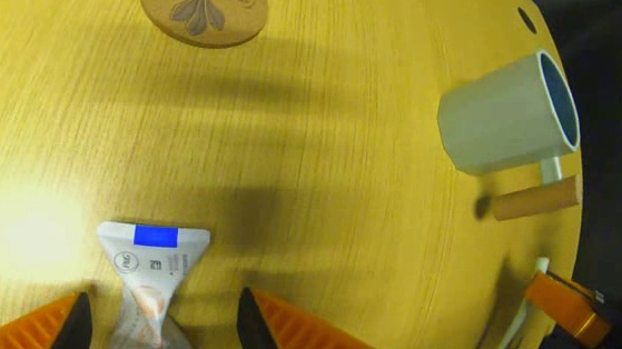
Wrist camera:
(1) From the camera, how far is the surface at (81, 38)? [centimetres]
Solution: Roughly 12.7 cm from the viewpoint.
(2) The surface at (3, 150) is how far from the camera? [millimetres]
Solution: Approximately 106 mm.
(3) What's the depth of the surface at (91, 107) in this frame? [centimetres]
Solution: The camera is 12.8 cm from the surface at (91, 107).
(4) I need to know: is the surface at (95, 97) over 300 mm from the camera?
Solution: No.
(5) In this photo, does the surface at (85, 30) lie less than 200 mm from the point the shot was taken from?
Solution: Yes.
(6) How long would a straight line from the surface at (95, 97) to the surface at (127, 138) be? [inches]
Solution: The distance is about 1.0 in.
